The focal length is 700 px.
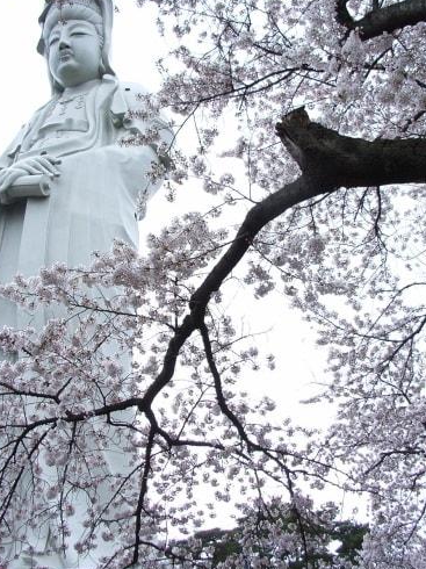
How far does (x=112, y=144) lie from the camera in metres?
10.6

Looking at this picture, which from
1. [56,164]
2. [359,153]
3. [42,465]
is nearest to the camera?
[359,153]

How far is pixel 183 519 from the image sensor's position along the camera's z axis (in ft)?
18.4

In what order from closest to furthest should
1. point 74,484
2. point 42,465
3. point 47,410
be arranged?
point 74,484 → point 47,410 → point 42,465

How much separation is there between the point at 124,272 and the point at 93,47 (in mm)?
7507

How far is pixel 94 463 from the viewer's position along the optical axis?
5.93 metres

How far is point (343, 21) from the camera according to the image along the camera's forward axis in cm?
506

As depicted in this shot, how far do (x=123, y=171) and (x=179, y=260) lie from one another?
220 inches

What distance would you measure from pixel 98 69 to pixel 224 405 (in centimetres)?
825

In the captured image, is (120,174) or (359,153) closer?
(359,153)

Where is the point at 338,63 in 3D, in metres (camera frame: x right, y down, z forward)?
(0.83, -1.46, 4.66)

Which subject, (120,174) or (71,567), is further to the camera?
(120,174)

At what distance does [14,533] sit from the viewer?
5.60 metres

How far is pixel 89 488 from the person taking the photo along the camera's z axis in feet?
18.7

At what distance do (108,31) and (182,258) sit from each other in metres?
8.15

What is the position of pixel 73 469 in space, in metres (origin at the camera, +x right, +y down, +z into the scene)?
(-1.13, 1.50, 5.66)

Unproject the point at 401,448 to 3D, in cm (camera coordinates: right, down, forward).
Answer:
(226, 197, 851)

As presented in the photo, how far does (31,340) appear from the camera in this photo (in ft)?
18.2

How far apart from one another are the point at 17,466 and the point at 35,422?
606mm

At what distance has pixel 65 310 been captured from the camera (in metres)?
8.43

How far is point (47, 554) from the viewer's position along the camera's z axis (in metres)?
6.59

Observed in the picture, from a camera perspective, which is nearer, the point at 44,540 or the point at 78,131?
the point at 44,540

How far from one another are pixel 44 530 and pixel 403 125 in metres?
5.05
